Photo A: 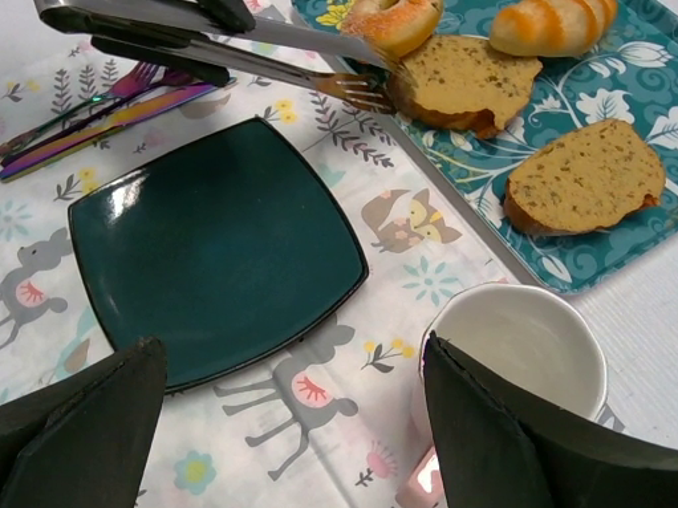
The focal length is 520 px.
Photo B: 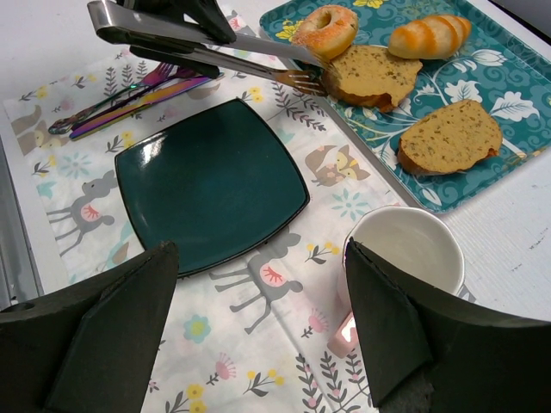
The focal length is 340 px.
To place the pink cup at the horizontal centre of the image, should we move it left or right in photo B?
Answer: Left.
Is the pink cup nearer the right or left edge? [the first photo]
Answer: Right.
